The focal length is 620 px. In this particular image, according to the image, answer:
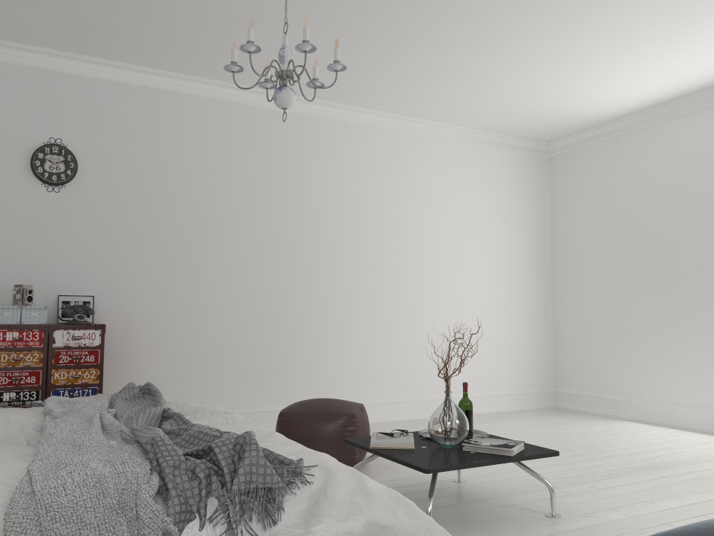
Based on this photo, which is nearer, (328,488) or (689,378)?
(328,488)

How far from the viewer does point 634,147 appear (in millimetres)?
6240

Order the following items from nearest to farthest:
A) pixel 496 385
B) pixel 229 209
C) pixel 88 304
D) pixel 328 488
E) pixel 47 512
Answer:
pixel 47 512, pixel 328 488, pixel 88 304, pixel 229 209, pixel 496 385

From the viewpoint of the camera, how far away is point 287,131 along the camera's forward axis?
5.71 meters

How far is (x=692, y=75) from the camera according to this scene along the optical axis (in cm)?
519

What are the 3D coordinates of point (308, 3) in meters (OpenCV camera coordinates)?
(-0.32, -1.73, 4.03)

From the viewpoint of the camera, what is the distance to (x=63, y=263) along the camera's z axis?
4.74m

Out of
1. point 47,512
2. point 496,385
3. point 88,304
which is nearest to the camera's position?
point 47,512

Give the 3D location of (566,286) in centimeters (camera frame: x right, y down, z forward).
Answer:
(235, 21, 694)

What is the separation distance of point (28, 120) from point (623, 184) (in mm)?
5478

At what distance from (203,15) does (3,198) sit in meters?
2.02

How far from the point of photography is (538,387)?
6928mm

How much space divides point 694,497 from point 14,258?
475cm

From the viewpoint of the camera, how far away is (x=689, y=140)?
5.72 m

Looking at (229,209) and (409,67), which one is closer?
(409,67)

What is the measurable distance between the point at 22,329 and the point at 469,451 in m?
3.19

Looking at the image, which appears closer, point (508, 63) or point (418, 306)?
point (508, 63)

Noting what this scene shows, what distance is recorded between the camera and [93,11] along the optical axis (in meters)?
4.15

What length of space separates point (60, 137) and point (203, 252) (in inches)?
55.3

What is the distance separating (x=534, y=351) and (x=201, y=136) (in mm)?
4240

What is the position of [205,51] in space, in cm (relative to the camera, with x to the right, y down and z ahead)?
(-117, -167, 477)

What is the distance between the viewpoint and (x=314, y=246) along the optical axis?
18.9 feet

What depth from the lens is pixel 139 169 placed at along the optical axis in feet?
16.6
